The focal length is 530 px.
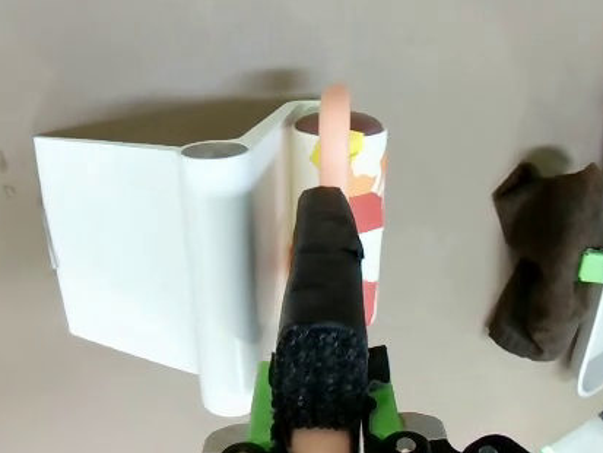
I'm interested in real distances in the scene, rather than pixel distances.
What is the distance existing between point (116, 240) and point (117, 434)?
14.6cm

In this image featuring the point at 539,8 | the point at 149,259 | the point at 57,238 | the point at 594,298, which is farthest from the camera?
the point at 594,298

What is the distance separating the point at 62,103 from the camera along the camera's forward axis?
214 mm

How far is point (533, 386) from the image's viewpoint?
48.6cm

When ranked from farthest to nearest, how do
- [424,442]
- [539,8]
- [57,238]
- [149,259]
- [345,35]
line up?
1. [539,8]
2. [345,35]
3. [57,238]
4. [149,259]
5. [424,442]

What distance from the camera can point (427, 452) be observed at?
101 millimetres

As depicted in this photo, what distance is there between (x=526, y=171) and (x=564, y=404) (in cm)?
33.4

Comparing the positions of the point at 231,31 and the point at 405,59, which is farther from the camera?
the point at 405,59

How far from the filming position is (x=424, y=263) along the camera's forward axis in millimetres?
348

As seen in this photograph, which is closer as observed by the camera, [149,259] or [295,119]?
[149,259]

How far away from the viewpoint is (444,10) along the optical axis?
28.6cm

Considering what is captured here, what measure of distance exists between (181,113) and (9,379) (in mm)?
169

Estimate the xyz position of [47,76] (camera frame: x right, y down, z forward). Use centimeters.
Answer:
(-11.1, -6.5, 20.7)

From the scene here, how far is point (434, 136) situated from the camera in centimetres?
31.4

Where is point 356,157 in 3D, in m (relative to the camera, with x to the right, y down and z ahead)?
(0.023, -0.029, 0.220)

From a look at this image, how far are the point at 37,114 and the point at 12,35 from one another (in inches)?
1.47

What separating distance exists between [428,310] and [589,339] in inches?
8.32

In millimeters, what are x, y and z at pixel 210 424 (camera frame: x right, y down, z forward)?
(-56, 126, 318)

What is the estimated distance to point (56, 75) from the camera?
0.209 meters

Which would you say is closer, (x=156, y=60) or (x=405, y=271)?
(x=156, y=60)

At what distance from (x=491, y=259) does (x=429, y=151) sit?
113 mm

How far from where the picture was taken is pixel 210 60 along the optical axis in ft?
0.783

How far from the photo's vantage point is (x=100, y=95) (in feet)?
0.725
